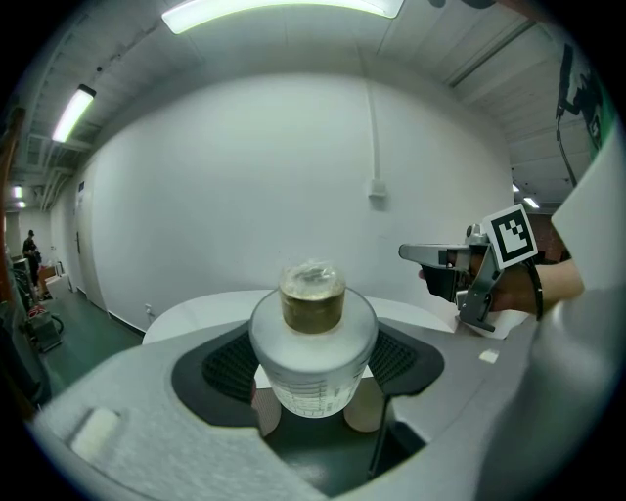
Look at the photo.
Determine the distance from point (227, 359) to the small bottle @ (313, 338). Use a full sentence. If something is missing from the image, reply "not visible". The actual distance between point (227, 359) and the small bottle @ (313, 338) is close to 4.2 cm.
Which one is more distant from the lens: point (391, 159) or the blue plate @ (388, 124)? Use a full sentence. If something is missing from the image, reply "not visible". not visible
